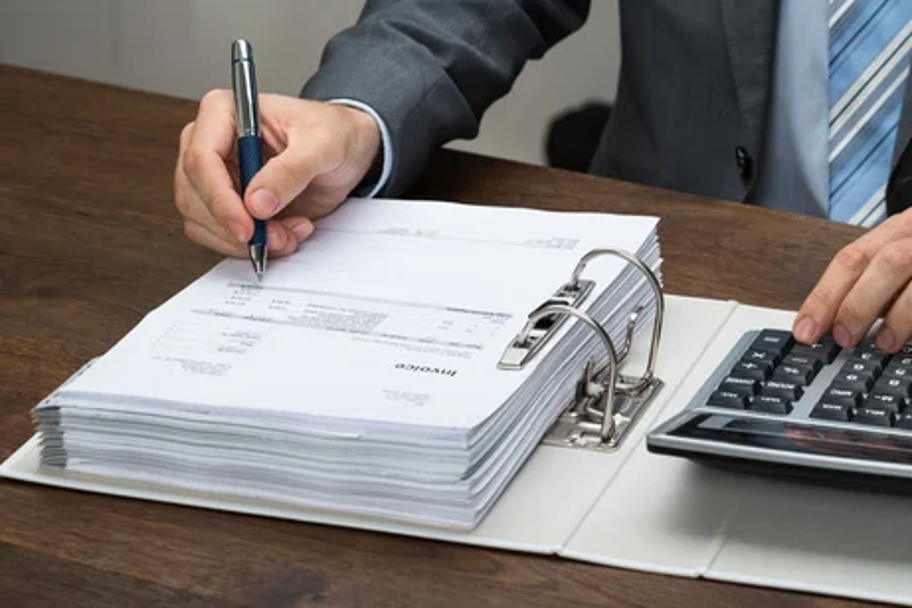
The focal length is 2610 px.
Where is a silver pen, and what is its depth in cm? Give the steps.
Pixel: (248, 141)
Endpoints: (240, 40), (260, 278)
Apparent span = √((260 − 240)² + (278 − 40)²) = 239 px
Physical span ≈ 12.5 cm
Depth = focal length × physical span / apparent span = 2610 × 12.5 / 239 = 136.5 cm
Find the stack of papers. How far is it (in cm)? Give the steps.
Pixel: (361, 361)
Endpoints: (40, 444), (657, 272)
Apparent span = √((657 − 40)² + (444 − 272)²) = 641 px
Physical span ≈ 28.9 cm
Depth = focal length × physical span / apparent span = 2610 × 28.9 / 641 = 117.7 cm
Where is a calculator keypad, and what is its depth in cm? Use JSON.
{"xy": [877, 385], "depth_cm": 117.6}
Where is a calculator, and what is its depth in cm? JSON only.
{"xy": [865, 416], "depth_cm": 114.0}
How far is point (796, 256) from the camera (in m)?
1.418
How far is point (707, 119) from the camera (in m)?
1.757
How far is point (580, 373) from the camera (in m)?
1.227
